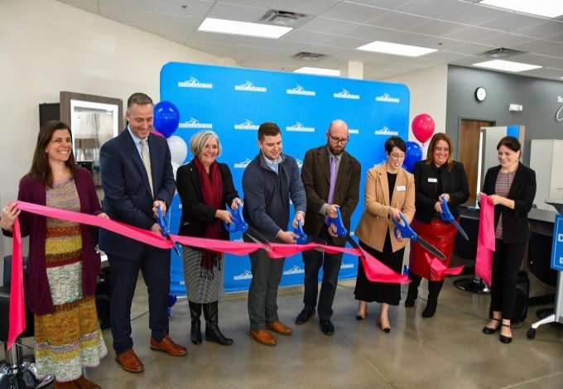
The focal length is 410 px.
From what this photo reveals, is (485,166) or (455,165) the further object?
(485,166)

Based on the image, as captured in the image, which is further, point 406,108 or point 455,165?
point 406,108

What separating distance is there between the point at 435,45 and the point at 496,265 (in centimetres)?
541

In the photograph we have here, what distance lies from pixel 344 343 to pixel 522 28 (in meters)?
5.77

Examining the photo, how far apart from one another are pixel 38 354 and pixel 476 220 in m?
4.08

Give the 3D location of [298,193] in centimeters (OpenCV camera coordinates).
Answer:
(12, -1, 300)

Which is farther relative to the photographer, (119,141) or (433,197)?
(433,197)

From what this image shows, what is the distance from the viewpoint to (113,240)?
2449mm

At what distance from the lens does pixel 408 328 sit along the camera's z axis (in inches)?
134

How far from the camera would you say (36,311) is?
6.89 ft

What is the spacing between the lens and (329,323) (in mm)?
3279

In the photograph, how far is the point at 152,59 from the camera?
270 inches

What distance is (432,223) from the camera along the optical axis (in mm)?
3545

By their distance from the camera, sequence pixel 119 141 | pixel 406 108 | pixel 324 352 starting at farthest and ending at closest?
pixel 406 108 > pixel 324 352 > pixel 119 141

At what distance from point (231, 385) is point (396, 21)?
5547 mm

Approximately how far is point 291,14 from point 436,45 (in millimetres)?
3084

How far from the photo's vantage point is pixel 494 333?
131 inches

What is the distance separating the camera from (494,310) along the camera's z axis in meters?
3.37

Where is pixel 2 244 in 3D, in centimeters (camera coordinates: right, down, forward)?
(-283, 51, 420)

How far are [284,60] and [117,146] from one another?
23.3ft

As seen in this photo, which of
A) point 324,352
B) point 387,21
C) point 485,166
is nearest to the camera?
point 324,352

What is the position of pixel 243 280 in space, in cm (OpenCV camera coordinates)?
(-39, 87, 416)

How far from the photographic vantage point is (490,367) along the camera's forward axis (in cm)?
278
